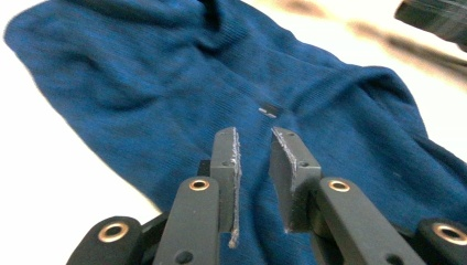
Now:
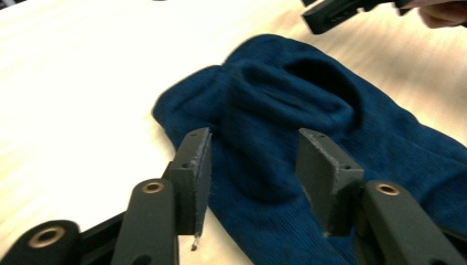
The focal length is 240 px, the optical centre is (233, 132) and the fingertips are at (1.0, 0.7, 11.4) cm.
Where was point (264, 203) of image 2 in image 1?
[120, 110]
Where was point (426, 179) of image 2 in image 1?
[299, 85]
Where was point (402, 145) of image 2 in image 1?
[282, 60]
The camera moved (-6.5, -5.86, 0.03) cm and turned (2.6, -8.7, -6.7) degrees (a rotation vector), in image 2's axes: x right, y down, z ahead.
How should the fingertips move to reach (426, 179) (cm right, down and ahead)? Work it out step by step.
Same point in image 1: (299, 85)
Lens distortion: small
Without the rotation = (299, 85) rotated by (-2.6, 8.7, 6.7) degrees = (344, 104)
Parallax in x = 344 - 426 = -82 px
Pixels from centre = 344 - 233 = 111 px
Depth = (focal length * move right - pixels from centre * move ahead) / parallax = (240 * (-6.5) - 111 * 0.03) / (-82) = (-1560 - 3.33) / (-82) = -1563.33 / (-82) = 19.1 cm
Right of the camera ~ 15.6 cm
Down from the camera ~ 3.7 cm
Offset = (right, down, depth) - fingertips = (15.6, 3.7, 19.1) - (1.0, 0.7, 11.4) = (14.6, 3.0, 7.7) cm
Between the fingers? no
